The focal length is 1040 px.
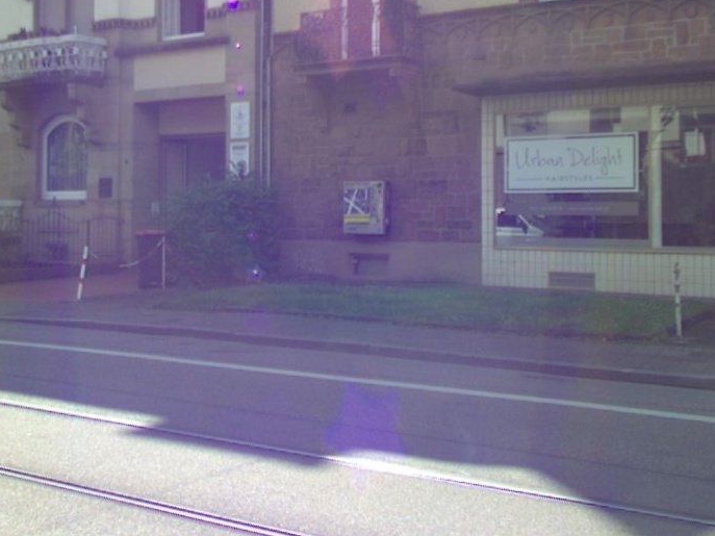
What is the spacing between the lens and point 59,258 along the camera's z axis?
81.8 feet

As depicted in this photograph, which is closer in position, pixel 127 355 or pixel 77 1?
pixel 127 355

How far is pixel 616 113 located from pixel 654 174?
297 cm

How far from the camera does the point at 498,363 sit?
1174 centimetres

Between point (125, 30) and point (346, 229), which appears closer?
point (346, 229)

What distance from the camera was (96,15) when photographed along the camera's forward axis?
78.4 feet

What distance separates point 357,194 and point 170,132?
5.96 meters

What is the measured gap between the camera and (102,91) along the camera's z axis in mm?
23810

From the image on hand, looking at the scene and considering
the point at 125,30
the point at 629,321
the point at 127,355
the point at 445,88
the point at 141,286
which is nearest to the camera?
the point at 127,355

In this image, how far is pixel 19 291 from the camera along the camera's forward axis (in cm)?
1990

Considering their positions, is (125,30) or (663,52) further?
(125,30)

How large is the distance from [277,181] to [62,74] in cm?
605

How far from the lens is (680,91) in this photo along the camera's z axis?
17621 mm

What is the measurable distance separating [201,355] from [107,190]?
12.9 m

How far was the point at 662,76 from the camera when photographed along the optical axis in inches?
666

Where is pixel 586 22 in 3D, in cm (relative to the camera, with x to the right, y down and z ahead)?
(393, -415, 1832)

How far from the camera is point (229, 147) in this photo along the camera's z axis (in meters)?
22.1

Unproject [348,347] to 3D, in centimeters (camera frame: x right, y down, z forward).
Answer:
(-14, 91, 1264)

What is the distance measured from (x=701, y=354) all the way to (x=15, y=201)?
18.5 m

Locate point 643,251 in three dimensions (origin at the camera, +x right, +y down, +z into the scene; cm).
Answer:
(471, -30, 1806)

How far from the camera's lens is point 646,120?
19.0 m

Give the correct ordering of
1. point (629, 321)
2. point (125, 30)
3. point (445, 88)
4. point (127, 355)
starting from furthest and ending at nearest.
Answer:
1. point (125, 30)
2. point (445, 88)
3. point (629, 321)
4. point (127, 355)

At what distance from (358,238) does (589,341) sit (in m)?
8.41
